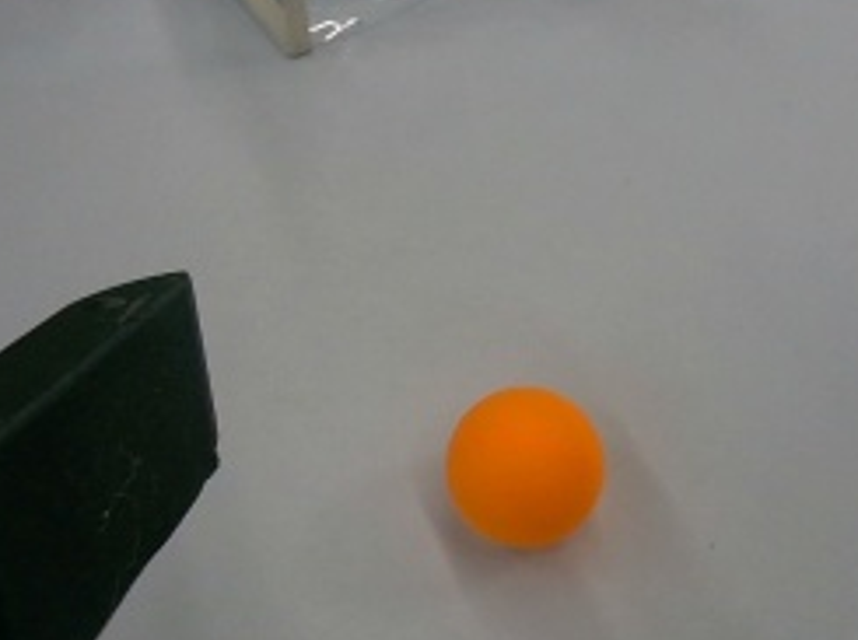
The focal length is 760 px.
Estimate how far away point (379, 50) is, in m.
0.328
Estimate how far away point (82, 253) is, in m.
0.260
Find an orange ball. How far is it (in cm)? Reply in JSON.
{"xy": [523, 459], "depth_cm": 18.2}
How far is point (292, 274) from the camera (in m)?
0.255
